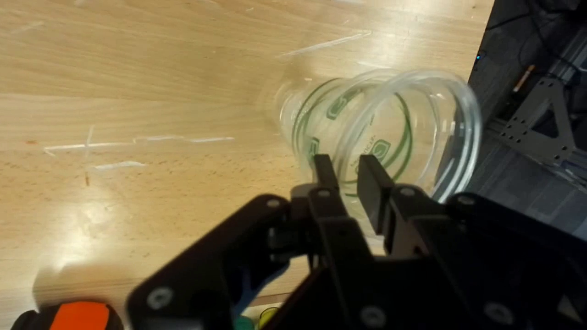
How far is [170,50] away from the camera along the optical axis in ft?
0.838

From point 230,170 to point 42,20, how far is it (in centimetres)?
17.0

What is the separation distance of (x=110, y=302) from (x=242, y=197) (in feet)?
0.545

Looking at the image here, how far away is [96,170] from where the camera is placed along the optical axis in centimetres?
27.5

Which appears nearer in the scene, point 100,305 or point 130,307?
point 130,307

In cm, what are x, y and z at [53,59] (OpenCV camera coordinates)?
(-17.1, -7.6, 24.0)

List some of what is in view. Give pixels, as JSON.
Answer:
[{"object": "cups", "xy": [390, 124]}]

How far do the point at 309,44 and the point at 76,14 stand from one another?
0.169 meters

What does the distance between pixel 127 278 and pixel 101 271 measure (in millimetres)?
24

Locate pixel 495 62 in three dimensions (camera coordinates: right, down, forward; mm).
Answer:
(724, -374, 1213)

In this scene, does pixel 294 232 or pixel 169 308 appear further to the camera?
pixel 294 232

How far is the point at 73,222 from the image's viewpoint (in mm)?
286

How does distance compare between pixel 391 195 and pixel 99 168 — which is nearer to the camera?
pixel 391 195

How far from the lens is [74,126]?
25.9 centimetres

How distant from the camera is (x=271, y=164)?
12.17 inches

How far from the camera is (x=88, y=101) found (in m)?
0.255

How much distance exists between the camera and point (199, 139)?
0.285 meters

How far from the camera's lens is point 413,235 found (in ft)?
0.324
